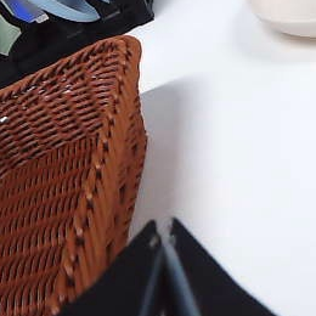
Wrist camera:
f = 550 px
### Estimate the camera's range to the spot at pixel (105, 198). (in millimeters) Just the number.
279

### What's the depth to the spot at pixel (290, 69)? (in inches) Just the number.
14.7

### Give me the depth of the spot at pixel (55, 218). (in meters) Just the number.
0.363

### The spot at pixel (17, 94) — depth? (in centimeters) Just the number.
42.5

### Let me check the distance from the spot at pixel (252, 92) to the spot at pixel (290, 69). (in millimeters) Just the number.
31

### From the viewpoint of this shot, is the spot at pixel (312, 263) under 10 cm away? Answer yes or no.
No.

